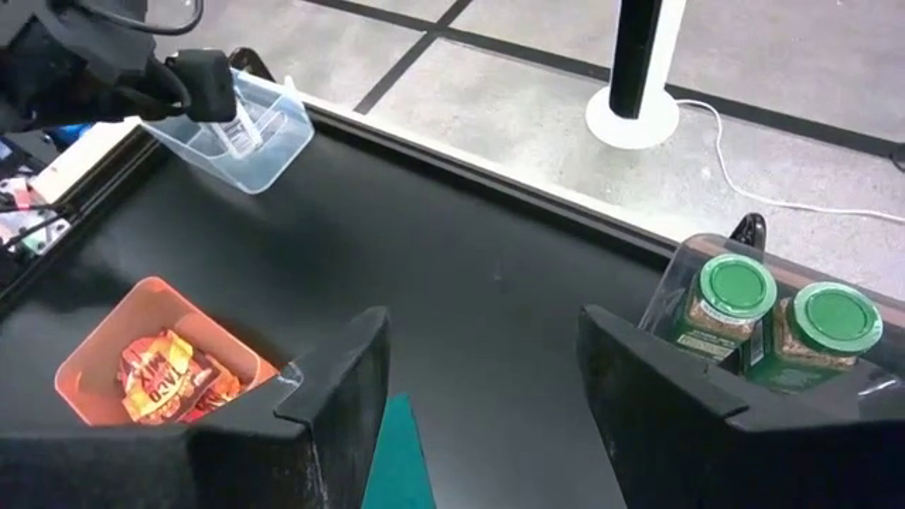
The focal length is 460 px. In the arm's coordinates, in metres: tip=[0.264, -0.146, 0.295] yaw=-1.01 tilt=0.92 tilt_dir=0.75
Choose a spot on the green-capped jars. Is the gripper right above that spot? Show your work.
Green-capped jars: at (736, 287)
Spot straight below the gripper: (552, 467)
Offset right in the image ≈ 0.130 m
Offset up in the image ≈ 0.092 m
Image right, in the arm's axes = (cos(yaw), sin(yaw)) = (cos(-1.01), sin(-1.01)) = (0.532, -0.847)
Image up, in the arm's axes = (-sin(yaw), cos(yaw)) = (0.847, 0.532)
Move = offset right × image right + offset up × image up = 0.130 × (0.532, -0.847) + 0.092 × (0.847, 0.532) = (0.147, -0.061) m
Goal = tip + move = (0.264, -0.146) + (0.147, -0.061) = (0.411, -0.207) m
Distance to move = √(0.147² + (-0.061)²) = 0.159 m
Lined up (within 0.02 m)? 0.159 ≥ 0.02, so no
